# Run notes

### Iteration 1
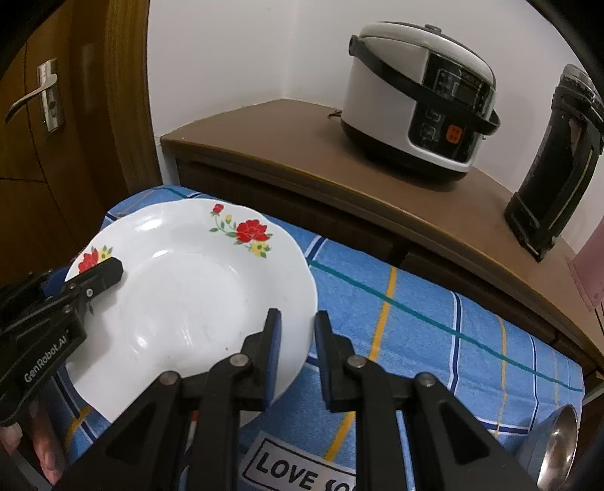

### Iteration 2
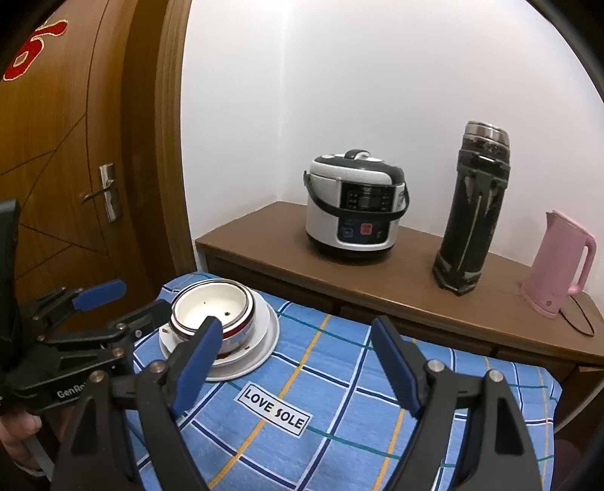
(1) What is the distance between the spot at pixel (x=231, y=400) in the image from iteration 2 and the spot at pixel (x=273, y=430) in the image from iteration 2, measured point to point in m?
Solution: 0.066 m.
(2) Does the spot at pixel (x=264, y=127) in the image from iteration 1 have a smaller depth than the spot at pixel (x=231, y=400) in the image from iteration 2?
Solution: No.
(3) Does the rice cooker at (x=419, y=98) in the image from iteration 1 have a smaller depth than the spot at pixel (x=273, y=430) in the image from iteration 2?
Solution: Yes.
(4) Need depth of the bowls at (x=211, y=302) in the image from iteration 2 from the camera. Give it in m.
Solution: 0.340 m.
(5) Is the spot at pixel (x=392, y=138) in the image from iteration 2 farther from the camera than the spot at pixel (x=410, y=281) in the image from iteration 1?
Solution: Yes.
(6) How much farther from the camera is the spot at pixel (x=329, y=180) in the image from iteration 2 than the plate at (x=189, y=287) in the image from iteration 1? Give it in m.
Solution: 0.250 m.
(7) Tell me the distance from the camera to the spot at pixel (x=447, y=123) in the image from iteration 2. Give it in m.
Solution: 0.478 m.
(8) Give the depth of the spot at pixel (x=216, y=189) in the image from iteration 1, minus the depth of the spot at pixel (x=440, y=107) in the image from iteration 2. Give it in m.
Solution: -0.156 m.
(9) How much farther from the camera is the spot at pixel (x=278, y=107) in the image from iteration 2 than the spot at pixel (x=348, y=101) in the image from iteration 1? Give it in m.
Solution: 0.421 m.
